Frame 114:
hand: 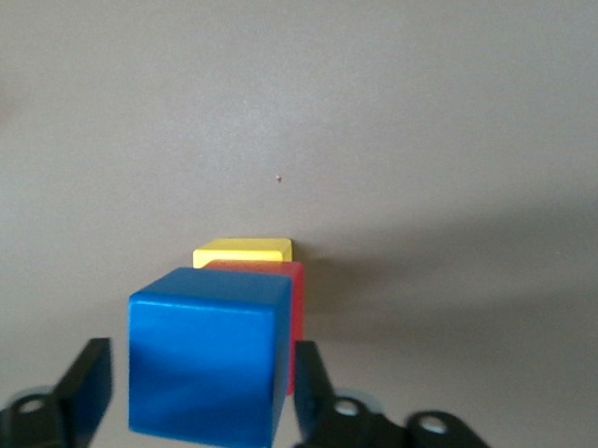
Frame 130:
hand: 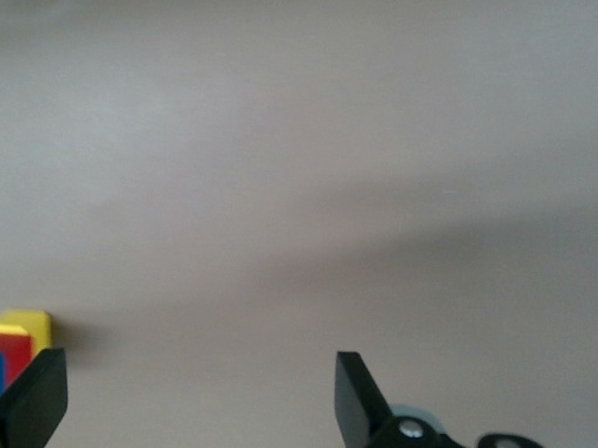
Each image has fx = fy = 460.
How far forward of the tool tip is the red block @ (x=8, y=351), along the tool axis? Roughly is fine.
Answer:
287 millimeters
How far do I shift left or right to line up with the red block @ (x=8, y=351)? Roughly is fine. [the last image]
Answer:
218 millimeters to the left
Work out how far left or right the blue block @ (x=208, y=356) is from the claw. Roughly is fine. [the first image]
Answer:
2 millimeters to the right
